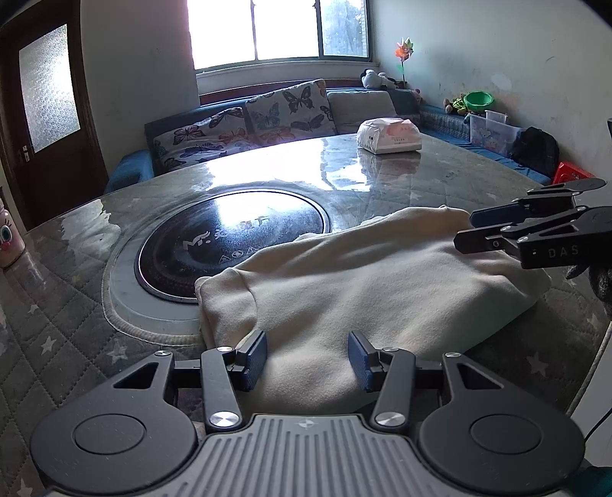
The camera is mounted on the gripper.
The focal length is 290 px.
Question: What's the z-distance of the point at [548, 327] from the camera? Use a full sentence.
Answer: From the lens, the point at [548, 327] is about 177 millimeters away.

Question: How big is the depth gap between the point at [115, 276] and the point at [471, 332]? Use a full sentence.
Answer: The difference in camera distance, the point at [115, 276] minus the point at [471, 332], is 107 millimeters.

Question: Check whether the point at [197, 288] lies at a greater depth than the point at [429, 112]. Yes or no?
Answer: no

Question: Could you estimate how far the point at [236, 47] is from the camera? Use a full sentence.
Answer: Seen from the camera, the point at [236, 47] lies at a depth of 2047 millimeters.

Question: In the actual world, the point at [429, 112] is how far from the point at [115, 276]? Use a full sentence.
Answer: Measured point to point, the point at [429, 112] and the point at [115, 276] are 2679 millimeters apart.

